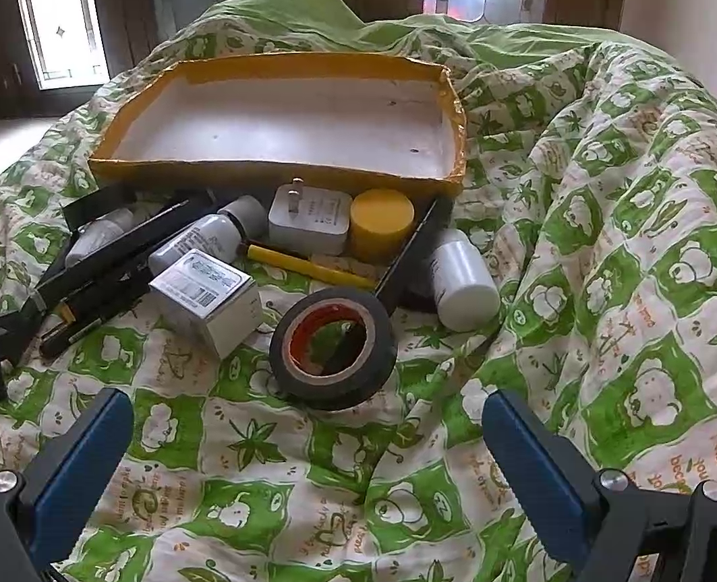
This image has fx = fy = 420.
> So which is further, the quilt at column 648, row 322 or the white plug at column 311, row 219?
The white plug.
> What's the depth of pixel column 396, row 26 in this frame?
48 centimeters.
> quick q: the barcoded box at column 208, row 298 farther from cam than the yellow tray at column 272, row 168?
No.
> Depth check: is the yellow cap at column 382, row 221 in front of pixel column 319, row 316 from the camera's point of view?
No.
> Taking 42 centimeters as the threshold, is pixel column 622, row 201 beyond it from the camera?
No.
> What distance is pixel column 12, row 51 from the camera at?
120 centimeters.
